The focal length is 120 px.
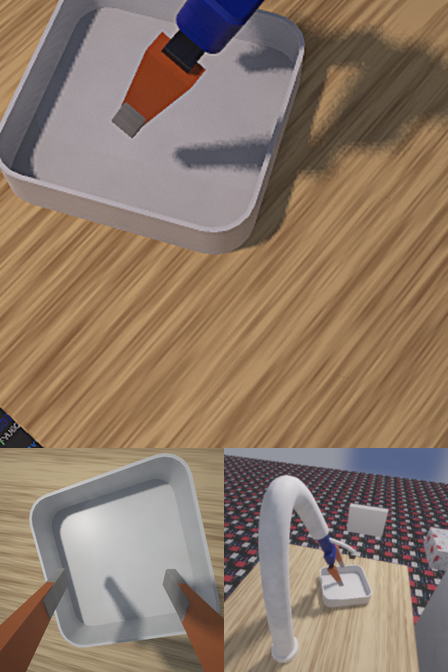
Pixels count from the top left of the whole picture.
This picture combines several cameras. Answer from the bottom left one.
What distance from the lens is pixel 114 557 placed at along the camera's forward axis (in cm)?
19.7

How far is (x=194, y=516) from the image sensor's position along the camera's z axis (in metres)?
0.14

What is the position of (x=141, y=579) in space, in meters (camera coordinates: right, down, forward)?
(0.047, 0.030, 0.193)

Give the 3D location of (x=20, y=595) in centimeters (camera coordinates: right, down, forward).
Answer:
(-17.0, 6.5, 23.0)

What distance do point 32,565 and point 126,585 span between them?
17.1 cm

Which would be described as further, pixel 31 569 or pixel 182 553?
pixel 31 569

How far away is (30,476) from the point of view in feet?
0.69

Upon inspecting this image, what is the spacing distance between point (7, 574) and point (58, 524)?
139mm

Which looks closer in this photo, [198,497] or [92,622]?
[198,497]

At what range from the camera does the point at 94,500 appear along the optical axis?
0.19 metres

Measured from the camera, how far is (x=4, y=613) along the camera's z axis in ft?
0.78

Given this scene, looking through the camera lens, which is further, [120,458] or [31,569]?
[31,569]

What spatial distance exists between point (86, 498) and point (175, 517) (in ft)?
0.44

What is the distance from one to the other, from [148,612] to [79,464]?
260 millimetres

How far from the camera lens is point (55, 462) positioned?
7.92 inches

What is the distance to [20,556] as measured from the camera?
0.734ft

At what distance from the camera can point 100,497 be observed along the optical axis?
0.631 ft

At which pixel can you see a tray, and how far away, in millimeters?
[124, 551], 194 millimeters
